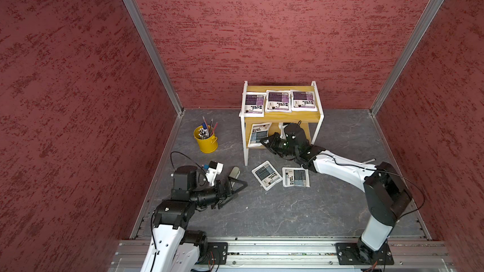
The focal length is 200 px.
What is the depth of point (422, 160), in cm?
89.6
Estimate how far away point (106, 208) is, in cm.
70.9
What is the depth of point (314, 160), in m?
0.635
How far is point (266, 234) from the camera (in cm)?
79.9
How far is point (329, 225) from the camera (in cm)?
82.7
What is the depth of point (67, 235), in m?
0.572
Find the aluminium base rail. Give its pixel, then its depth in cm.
(242, 254), 76.6 cm
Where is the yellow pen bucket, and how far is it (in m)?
(209, 144), 0.997 m
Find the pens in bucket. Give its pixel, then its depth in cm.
(203, 132), 90.2 cm
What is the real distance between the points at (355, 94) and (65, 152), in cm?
126.8
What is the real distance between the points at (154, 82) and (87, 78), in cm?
38.4
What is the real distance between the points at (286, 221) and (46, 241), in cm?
71.7
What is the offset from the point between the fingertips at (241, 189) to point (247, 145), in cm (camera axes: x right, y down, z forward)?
0.4, -14.1, 15.7
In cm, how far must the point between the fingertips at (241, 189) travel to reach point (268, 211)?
22.5
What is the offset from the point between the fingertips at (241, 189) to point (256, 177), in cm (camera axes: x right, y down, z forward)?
3.6, 1.6, 24.6
